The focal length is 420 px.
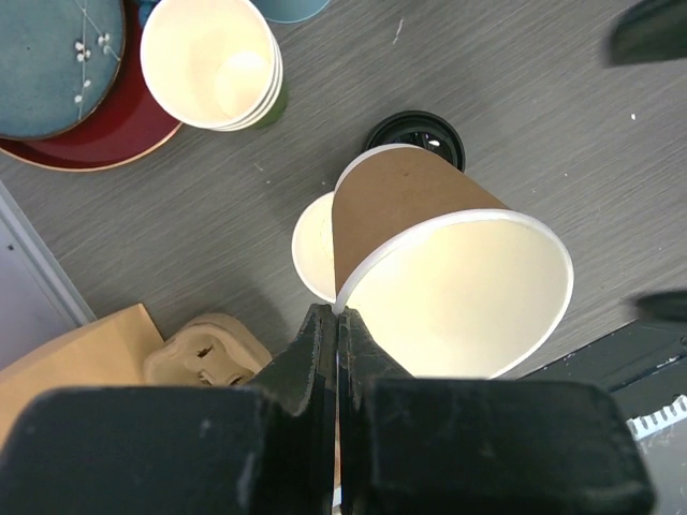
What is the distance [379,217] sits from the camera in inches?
5.69

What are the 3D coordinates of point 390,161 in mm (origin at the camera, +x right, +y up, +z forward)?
(20, 43, 186)

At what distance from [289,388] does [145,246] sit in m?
0.420

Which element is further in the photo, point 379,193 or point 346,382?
point 379,193

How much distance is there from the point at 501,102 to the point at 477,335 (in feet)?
0.998

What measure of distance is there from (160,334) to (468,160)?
1.228ft

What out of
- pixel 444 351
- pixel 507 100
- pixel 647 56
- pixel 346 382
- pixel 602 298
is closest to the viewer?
pixel 346 382

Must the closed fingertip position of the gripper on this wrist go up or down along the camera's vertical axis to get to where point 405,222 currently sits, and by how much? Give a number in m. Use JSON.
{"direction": "up", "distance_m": 0.030}

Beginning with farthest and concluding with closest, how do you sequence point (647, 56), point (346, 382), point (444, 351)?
point (444, 351) → point (647, 56) → point (346, 382)

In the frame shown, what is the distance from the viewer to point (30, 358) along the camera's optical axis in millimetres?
339

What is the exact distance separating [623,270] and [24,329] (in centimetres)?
65.9

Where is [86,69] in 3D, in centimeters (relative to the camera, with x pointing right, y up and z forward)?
(-24.5, 18.1, 39.6)

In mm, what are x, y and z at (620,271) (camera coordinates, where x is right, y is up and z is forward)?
(285, -13, 430)

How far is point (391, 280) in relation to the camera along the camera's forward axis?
0.206m

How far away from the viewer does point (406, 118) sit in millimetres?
347

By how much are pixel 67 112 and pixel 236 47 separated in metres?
0.187

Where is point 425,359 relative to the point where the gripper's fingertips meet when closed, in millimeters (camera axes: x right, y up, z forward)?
(39, -26, 38)

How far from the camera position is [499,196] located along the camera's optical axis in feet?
1.383

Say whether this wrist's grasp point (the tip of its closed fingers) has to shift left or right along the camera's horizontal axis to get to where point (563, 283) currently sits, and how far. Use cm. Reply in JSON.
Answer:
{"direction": "right", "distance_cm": 8.1}

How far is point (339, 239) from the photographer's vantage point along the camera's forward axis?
0.544 feet

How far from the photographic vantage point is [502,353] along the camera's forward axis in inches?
6.75

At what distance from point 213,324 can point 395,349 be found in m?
0.243

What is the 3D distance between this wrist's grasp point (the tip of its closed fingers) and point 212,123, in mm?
193

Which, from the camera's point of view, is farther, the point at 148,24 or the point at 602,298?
the point at 602,298

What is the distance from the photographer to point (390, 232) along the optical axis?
13.2 cm

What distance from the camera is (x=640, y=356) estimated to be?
443 mm
